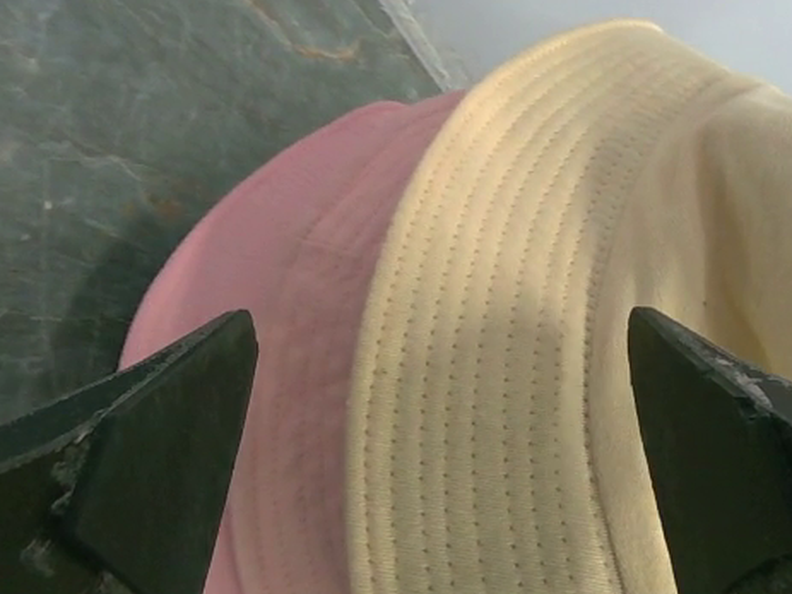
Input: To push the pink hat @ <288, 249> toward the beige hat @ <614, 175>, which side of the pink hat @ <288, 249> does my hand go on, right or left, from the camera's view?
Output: Left
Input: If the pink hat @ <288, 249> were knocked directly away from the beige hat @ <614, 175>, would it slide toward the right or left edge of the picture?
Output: Left
